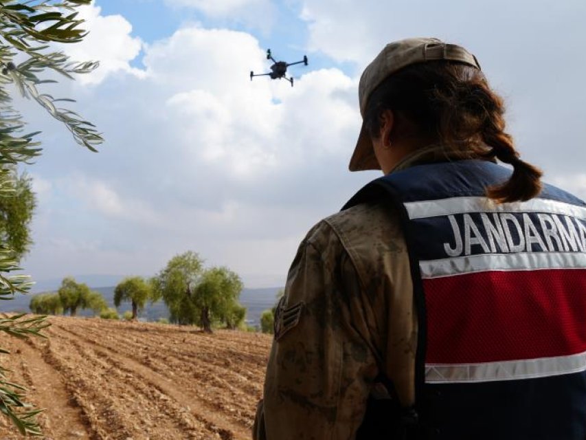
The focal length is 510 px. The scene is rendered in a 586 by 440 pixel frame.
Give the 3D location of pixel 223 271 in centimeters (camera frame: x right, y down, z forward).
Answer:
(-533, 397, 3828)

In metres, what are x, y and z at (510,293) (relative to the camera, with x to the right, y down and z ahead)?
(0.60, 0.21, 1.47)

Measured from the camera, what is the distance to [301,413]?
1.36 metres

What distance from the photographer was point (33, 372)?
1152cm

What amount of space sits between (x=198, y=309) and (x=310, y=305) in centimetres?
3621

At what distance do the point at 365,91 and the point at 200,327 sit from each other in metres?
35.3

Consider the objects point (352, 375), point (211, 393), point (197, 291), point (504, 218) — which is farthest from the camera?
point (197, 291)

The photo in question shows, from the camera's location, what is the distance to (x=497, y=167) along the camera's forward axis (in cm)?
170

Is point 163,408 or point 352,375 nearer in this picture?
point 352,375

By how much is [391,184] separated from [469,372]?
551 mm

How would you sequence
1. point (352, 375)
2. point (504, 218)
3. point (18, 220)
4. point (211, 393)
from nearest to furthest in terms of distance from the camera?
point (352, 375) → point (504, 218) → point (211, 393) → point (18, 220)

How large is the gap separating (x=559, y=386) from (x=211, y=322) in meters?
39.0

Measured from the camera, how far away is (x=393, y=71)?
5.59ft

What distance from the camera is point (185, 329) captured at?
32170mm

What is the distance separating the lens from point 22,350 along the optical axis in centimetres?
1437

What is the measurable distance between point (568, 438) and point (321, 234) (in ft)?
3.05

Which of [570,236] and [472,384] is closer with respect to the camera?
[472,384]

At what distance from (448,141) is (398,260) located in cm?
48

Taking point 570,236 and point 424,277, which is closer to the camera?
point 424,277

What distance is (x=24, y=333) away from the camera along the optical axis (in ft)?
6.56

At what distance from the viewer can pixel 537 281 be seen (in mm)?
1518

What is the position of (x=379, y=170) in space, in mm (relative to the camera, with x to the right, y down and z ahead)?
(337, -196, 2042)

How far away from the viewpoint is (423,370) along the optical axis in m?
1.38
